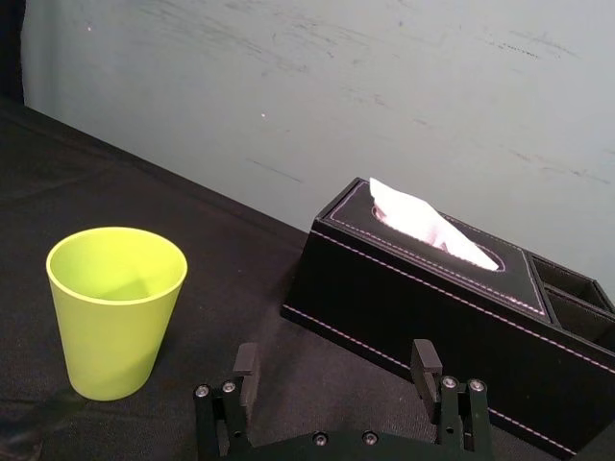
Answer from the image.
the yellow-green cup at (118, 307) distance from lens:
6.5 inches
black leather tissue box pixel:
(432, 289)
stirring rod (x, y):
not visible
